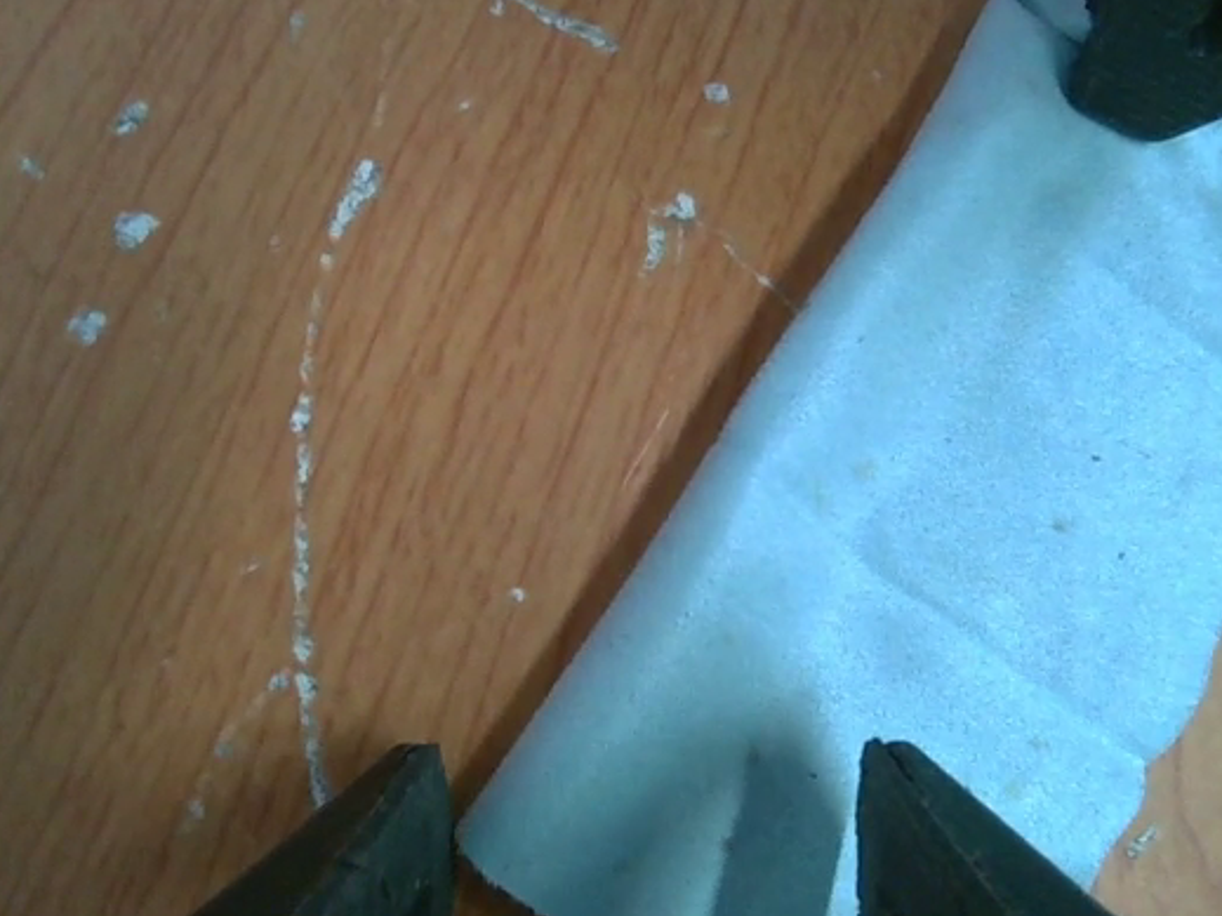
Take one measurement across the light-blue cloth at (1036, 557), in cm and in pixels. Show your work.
Physical size ≈ 6.6 cm
Opposite edges: (759, 380), (1207, 667)
Apparent size = √((1207 − 759)² + (667 − 380)²) = 532 px
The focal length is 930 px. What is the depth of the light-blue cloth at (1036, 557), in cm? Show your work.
Depth = focal length × physical size ÷ apparent size = 930 × 6.6 ÷ 532 = 11.5 cm
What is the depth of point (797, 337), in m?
0.111
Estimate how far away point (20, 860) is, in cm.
9.2
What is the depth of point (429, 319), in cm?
10.7
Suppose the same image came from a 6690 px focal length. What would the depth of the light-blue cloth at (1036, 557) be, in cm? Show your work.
Depth = focal length × physical size ÷ apparent size = 6690 × 6.6 ÷ 532 = 83.0 cm
